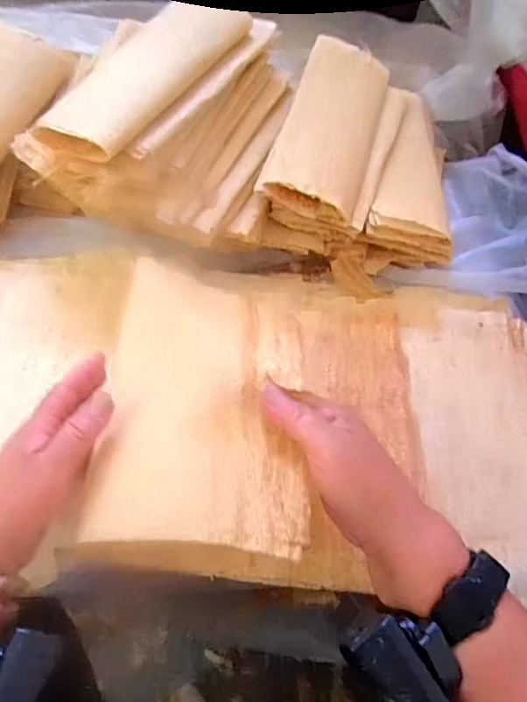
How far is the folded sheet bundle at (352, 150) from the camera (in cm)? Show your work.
Opposite edges: (352, 44), (354, 296)
True size: about 30.8 cm
Size in the image = sqrt((354 - 352)^2 + (296 - 44)^2) = 252 px
Focal length: about 490 px
Depth = focal length * true size / size in the image = 490 * 30.8 / 252 = 59.9 cm
